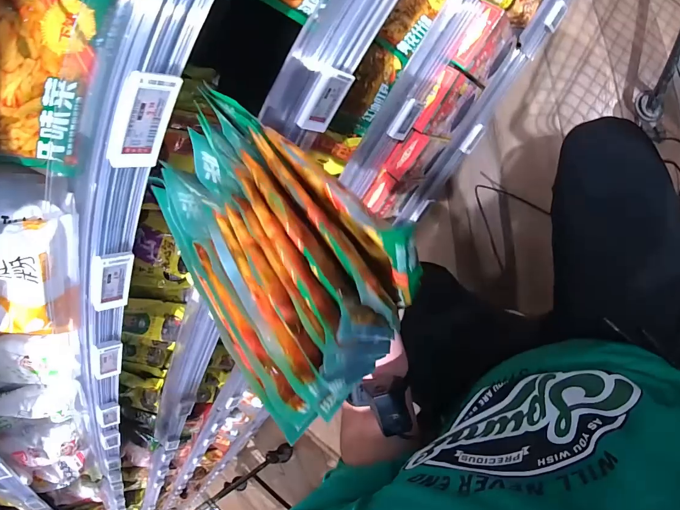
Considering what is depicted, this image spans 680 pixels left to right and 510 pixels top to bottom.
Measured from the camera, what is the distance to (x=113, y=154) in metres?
0.214

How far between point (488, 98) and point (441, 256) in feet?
1.322

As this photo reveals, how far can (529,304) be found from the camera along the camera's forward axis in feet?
2.686

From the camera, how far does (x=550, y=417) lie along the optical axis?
274 mm

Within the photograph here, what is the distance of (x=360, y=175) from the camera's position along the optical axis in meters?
0.601

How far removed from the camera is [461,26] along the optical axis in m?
0.459

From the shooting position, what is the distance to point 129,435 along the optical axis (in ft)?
2.564

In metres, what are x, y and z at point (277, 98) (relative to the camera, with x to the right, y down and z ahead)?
(-0.067, -0.160, 0.359)

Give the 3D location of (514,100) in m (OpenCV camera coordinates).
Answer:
(0.386, -0.340, 0.717)

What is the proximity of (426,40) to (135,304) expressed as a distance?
0.554 metres

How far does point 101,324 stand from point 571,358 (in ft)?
1.666

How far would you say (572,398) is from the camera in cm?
26.8

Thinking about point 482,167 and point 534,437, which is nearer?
point 534,437

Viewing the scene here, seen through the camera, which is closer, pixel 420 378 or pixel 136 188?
pixel 136 188

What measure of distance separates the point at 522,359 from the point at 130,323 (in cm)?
52.2

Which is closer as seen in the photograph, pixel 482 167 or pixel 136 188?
pixel 136 188

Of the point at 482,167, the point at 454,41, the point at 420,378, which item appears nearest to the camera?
the point at 454,41

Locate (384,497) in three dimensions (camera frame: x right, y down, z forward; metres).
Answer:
(0.034, 0.208, 0.270)

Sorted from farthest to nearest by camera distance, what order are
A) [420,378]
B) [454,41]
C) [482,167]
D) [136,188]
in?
1. [482,167]
2. [420,378]
3. [454,41]
4. [136,188]

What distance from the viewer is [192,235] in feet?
0.757

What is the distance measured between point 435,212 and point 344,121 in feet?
1.429

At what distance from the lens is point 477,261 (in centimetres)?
85.9

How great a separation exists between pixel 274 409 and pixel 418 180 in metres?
0.578
